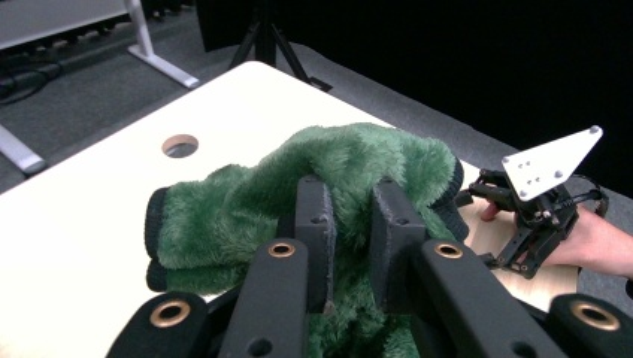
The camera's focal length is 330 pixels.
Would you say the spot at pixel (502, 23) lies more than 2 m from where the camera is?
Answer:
no
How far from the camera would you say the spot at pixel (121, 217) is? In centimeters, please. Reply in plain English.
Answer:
Looking through the camera, the spot at pixel (121, 217) is about 36.8 cm away.
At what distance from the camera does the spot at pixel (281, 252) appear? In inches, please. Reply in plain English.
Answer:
In camera coordinates, the spot at pixel (281, 252) has a depth of 2.8 in.
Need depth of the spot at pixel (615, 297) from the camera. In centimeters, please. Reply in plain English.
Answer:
The distance between the lens and the spot at pixel (615, 297) is 111.5 cm.
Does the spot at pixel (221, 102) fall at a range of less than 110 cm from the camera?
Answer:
yes
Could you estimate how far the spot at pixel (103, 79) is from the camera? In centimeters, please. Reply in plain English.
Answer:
Relative to the camera, the spot at pixel (103, 79) sits at a depth of 158.8 cm.
